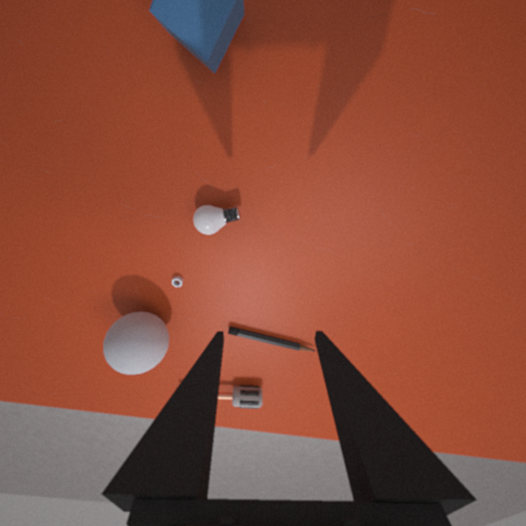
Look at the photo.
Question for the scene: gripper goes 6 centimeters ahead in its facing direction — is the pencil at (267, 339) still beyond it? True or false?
True.
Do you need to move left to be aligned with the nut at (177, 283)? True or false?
True.
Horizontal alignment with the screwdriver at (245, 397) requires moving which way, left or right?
Left.
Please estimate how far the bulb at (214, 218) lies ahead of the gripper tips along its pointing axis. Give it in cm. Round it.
8 centimeters.
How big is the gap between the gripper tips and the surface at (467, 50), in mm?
212 millimeters.
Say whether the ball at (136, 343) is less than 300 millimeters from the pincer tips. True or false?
True.
